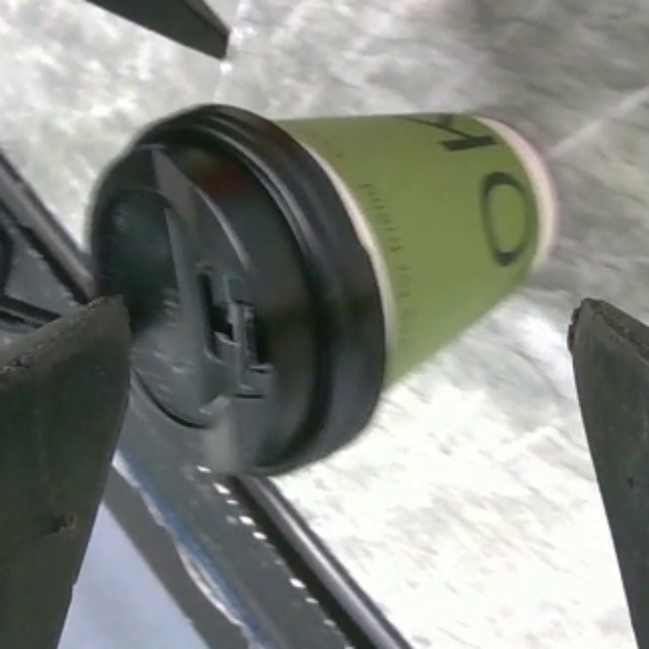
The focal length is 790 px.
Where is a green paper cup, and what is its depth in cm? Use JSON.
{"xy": [295, 261], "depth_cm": 16.0}
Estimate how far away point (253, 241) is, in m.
0.158
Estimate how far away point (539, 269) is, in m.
0.260
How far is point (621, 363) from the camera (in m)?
0.120
